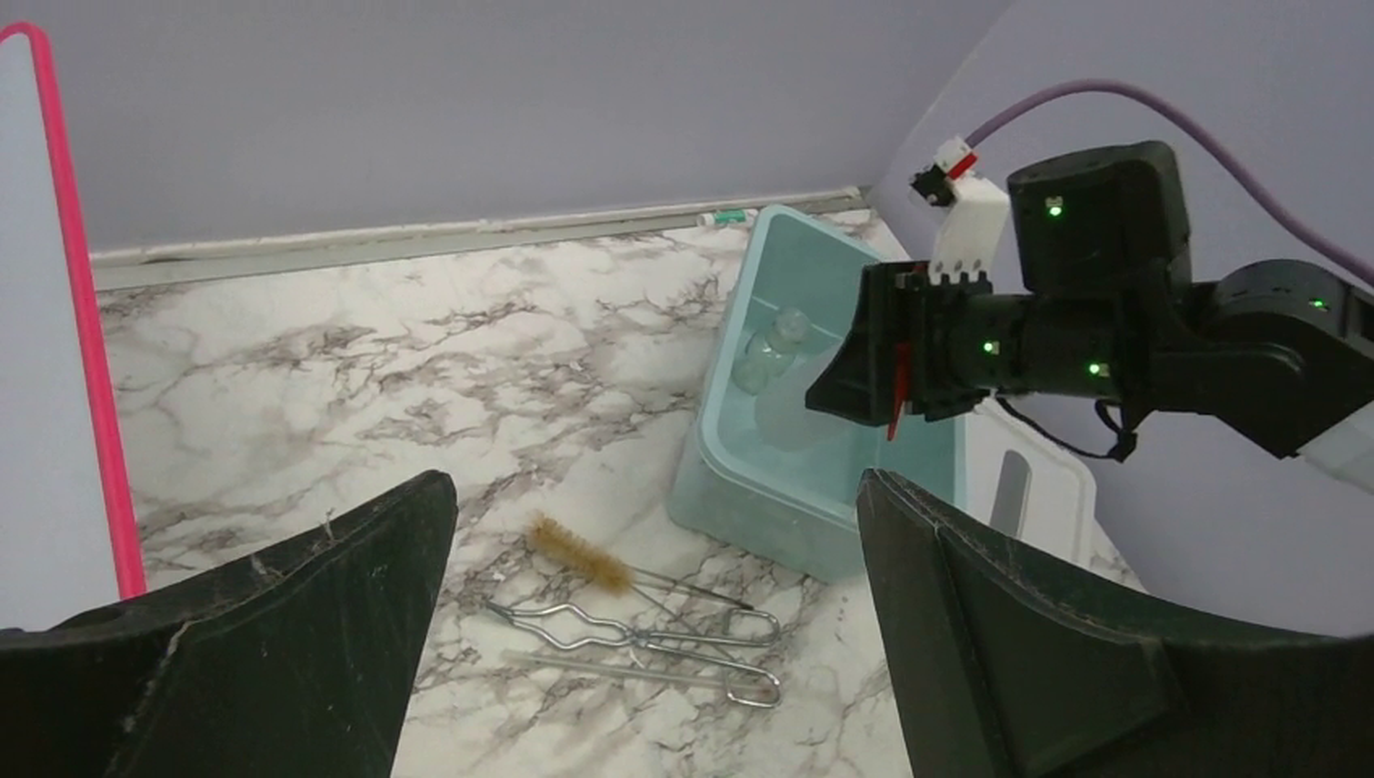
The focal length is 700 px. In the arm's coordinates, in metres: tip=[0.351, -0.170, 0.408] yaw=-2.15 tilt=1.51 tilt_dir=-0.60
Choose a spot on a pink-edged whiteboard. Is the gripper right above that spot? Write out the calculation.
Pink-edged whiteboard: pixel (68, 534)
Where the gripper would land: (458, 769)
Error right in the picture ≈ -0.162 m
Error up in the picture ≈ 0.032 m
Picture right, in the arm's axes = (cos(yaw), sin(yaw)) = (cos(-2.15), sin(-2.15)) = (-0.547, -0.837)
Picture up, in the arm's axes = (-sin(yaw), cos(yaw)) = (0.837, -0.547)
Move = error right × picture right + error up × picture up = -0.162 × (-0.547, -0.837) + 0.032 × (0.837, -0.547) = (0.115, 0.118) m
Target = tip + move = (0.351, -0.170) + (0.115, 0.118) = (0.466, -0.052) m
Length of the move = √(0.115² + 0.118²) = 0.165 m
Lined up (within 0.02 m)? 0.165 ≥ 0.02, so no
